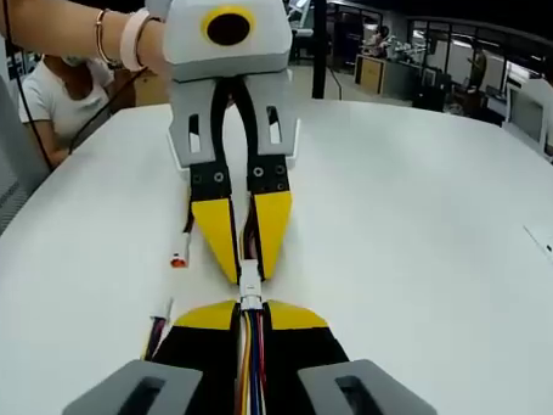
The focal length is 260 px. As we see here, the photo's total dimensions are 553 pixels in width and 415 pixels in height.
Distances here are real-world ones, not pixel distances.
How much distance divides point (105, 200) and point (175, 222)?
0.278ft

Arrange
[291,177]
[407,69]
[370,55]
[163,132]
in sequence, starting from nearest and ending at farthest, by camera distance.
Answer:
[291,177]
[163,132]
[407,69]
[370,55]

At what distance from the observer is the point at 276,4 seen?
0.103 metres

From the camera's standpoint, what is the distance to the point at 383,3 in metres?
3.849

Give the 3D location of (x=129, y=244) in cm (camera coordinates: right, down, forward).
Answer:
(-10.6, 2.8, 16.3)

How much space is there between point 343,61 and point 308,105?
202.92 inches

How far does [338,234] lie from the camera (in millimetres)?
191

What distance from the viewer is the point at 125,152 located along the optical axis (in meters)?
0.283

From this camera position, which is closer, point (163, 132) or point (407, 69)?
point (163, 132)

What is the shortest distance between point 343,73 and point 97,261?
551.0 cm

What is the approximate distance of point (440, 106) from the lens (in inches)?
134.02

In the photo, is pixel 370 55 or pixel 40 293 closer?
pixel 40 293

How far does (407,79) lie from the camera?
3698mm

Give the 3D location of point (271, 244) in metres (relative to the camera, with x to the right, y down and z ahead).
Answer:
(-0.002, 0.020, 0.138)

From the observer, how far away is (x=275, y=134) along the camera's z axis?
148 millimetres

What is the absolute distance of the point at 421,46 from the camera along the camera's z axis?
136.47 inches

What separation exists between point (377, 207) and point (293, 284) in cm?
11.6

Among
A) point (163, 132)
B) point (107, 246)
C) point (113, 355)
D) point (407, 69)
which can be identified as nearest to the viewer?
point (113, 355)

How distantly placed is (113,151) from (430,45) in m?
5.303

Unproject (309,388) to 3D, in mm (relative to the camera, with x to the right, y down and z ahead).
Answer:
(10, 45, 52)

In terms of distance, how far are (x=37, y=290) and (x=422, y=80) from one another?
5.011 meters

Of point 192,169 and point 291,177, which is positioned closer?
point 192,169

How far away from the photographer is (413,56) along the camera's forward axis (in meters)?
3.581
